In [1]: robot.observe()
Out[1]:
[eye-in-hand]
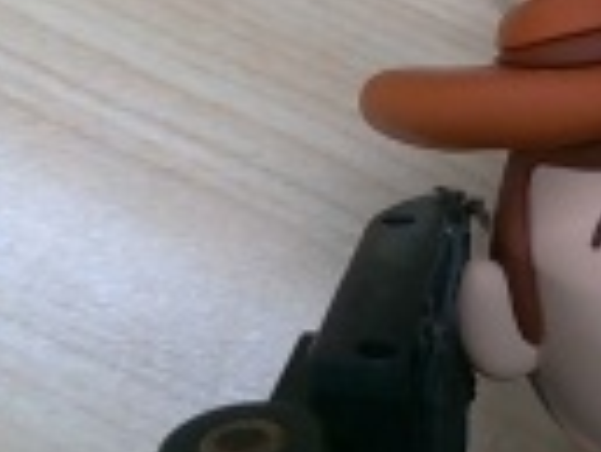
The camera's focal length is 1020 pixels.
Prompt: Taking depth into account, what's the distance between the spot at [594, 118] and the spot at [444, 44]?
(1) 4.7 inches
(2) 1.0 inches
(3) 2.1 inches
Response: 3

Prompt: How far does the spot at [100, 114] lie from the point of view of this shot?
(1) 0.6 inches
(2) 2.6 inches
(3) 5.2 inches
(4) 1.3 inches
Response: 3

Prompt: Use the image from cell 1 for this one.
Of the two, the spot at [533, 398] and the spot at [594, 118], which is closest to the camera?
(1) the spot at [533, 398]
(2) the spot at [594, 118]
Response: 2

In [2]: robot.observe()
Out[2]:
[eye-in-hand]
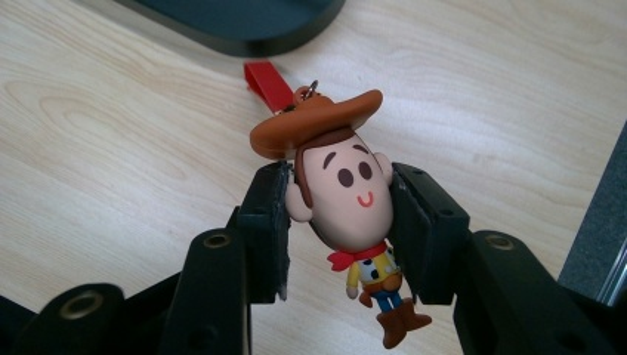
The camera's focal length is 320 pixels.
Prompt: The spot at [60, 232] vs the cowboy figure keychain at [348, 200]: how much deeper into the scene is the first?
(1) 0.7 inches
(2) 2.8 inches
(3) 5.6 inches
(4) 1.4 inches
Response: 3

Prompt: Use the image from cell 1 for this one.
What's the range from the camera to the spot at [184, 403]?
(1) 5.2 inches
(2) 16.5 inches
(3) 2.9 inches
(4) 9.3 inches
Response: 1

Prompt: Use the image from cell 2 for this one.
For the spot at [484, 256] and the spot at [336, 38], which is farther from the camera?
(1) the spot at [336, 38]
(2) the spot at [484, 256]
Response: 1

